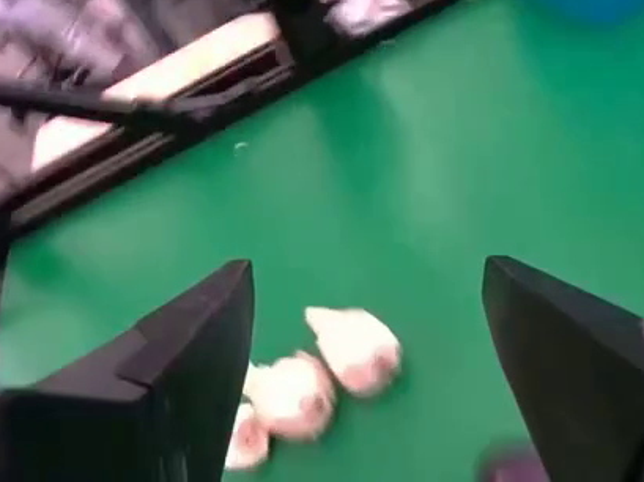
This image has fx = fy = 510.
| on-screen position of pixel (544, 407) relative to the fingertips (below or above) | below |
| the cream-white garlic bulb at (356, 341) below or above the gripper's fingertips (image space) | below |
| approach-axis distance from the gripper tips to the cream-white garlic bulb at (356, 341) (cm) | 13.6 |
